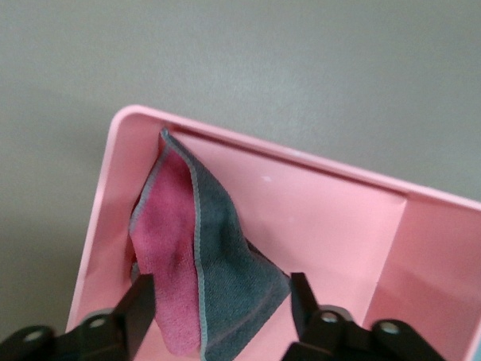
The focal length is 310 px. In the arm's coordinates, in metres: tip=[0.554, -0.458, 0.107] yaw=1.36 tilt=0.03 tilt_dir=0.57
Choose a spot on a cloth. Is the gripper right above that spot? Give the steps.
Cloth: at (203, 250)
Going straight down, the gripper lands at: (226, 234)
Gap right in the image ≈ -0.018 m
Gap up in the image ≈ -0.009 m
Image right, in the arm's axes = (cos(yaw), sin(yaw)) = (cos(1.36), sin(1.36)) = (0.209, 0.978)
Image up, in the arm's axes = (-sin(yaw), cos(yaw)) = (-0.978, 0.209)
Move = gap right × image right + gap up × image up = -0.018 × (0.209, 0.978) + (-0.009) × (-0.978, 0.209) = (0.005, -0.019) m
Target = tip + move = (0.554, -0.458) + (0.005, -0.019) = (0.559, -0.477) m
Length of the move = √(0.005² + (-0.019)²) = 0.01965 m
Lined up (within 0.02 m)? 0.01965 < 0.02, so yes
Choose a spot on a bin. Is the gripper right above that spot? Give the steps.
Bin: at (107, 186)
Going straight down, the gripper lands at: (226, 234)
Gap right in the image ≈ -0.064 m
Gap up in the image ≈ 0.051 m
Image right, in the arm's axes = (cos(yaw), sin(yaw)) = (cos(1.36), sin(1.36)) = (0.209, 0.978)
Image up, in the arm's axes = (-sin(yaw), cos(yaw)) = (-0.978, 0.209)
Move = gap right × image right + gap up × image up = -0.064 × (0.209, 0.978) + 0.051 × (-0.978, 0.209) = (-0.063, -0.052) m
Target = tip + move = (0.554, -0.458) + (-0.063, -0.052) = (0.491, -0.510) m
Length of the move = √((-0.063)² + (-0.052)²) = 0.082 m
Lined up (within 0.02 m)? 0.082 ≥ 0.02, so no
